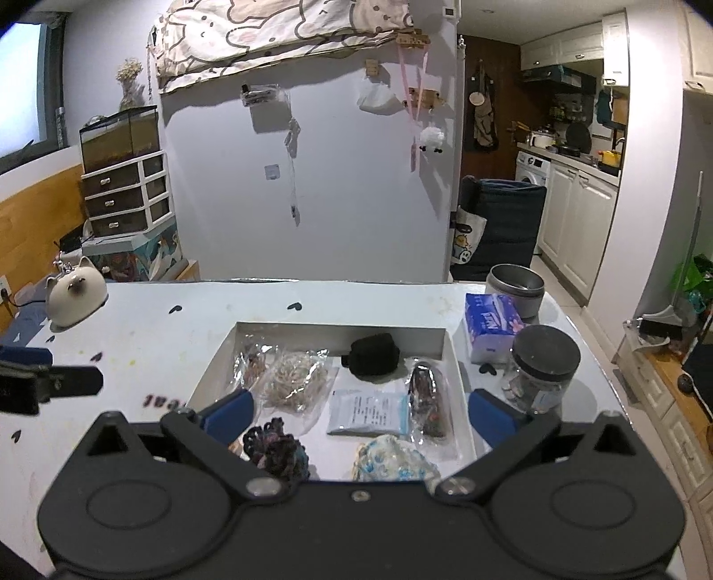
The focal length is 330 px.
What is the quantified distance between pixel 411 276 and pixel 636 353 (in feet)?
4.071

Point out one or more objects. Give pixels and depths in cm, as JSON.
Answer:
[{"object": "tray", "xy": [341, 333], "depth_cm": 47.6}, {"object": "dark scrunchie", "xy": [277, 453], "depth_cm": 28.5}]

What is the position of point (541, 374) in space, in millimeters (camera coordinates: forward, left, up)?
(348, -212, -76)

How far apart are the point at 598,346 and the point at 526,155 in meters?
1.819

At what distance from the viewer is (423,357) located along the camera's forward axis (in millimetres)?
479

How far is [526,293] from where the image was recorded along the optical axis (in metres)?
0.525

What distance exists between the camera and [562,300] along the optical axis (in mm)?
1960

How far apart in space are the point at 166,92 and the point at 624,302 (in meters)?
2.334

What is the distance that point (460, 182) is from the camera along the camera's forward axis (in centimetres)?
118.9

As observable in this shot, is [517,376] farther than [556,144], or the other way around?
[556,144]

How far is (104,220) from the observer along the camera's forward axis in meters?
0.989

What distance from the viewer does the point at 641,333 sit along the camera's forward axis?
1.196 meters

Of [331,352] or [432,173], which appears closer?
[331,352]

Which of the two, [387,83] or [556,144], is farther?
[556,144]

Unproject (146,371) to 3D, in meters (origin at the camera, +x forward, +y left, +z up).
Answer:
(0.451, 0.354, -0.101)

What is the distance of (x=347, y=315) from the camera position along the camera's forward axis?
0.581 metres

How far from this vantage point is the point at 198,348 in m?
0.503

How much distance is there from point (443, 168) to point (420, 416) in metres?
0.981
